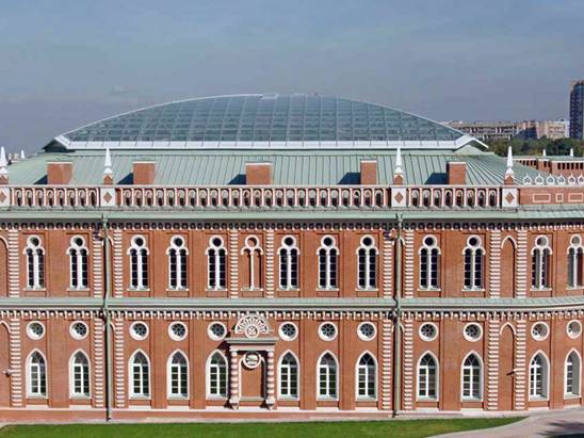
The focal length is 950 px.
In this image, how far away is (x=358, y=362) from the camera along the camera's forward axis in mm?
48494

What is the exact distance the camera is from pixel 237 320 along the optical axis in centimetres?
4822

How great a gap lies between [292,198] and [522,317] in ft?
42.5

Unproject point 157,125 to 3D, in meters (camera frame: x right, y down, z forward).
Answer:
(-8.04, -5.60, 56.51)

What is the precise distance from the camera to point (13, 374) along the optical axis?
48323 millimetres

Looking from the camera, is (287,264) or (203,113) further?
(203,113)

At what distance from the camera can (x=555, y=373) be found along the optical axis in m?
48.6

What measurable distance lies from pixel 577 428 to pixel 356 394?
35.3 ft

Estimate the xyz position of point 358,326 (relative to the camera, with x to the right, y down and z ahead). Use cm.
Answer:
(337, 545, 4828)

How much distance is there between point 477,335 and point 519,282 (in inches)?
132

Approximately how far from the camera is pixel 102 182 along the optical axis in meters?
49.9

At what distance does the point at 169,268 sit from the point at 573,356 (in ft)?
69.5

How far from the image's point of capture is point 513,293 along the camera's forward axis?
48.0m

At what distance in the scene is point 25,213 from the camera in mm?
47689

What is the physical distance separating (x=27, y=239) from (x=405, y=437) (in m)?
21.3

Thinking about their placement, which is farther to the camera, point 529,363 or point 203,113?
point 203,113

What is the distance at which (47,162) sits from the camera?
51.4 meters

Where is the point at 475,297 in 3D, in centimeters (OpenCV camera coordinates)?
(925, 397, 4817)

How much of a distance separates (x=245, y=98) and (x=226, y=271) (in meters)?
16.2

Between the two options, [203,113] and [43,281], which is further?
[203,113]

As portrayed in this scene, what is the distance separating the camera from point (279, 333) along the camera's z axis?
48.4m
